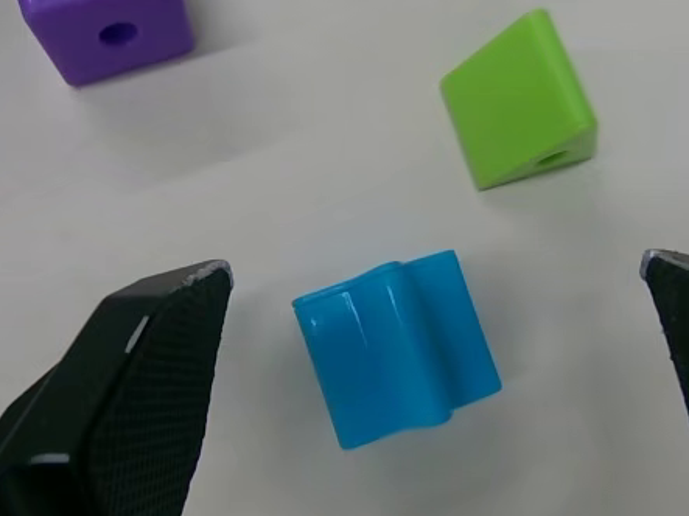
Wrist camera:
* **viewer distance to the spot at column 384, row 339 (mm):** 106
* **depth to the spot at column 202, row 142 (mm):** 136
* **3D dist the spot at column 369, row 317 to the spot at column 286, row 306 (mm):** 24
* **the spot at column 195, row 132 z distance from camera (mm):** 136
* **closest to lens, the spot at column 369, row 317 or the spot at column 249, row 75:** spot at column 369, row 317
